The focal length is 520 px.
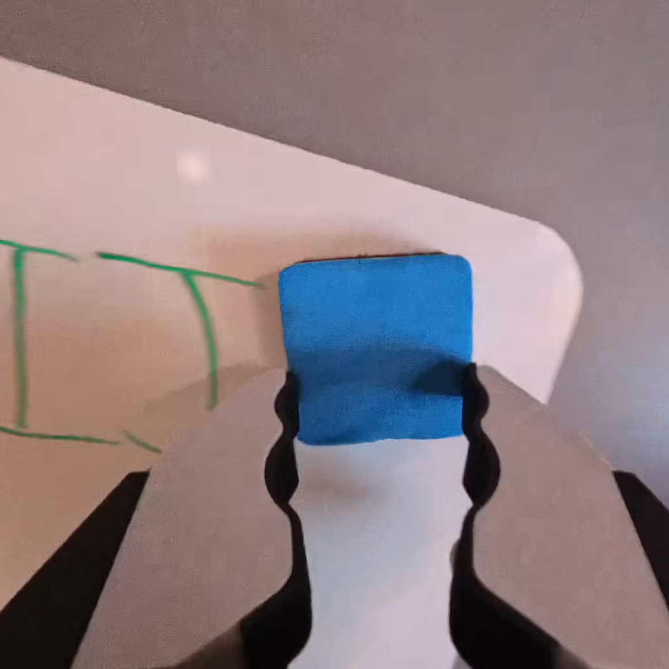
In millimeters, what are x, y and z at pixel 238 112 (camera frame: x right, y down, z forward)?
(-24, -58, 156)

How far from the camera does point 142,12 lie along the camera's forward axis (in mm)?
154

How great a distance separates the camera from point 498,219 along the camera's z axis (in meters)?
0.155

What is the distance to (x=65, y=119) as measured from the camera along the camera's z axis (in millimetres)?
158

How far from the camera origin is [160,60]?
15.5 cm

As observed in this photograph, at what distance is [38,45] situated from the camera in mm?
156

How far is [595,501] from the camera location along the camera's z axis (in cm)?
7.9

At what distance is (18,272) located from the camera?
163 millimetres

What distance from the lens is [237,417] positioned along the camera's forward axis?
4.25 inches

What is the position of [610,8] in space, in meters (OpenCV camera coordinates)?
(0.076, -0.086, 0.147)

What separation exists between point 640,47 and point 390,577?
17.6 cm

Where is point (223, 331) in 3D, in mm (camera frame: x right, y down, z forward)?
(-32, 2, 162)

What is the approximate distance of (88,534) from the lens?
8.0cm
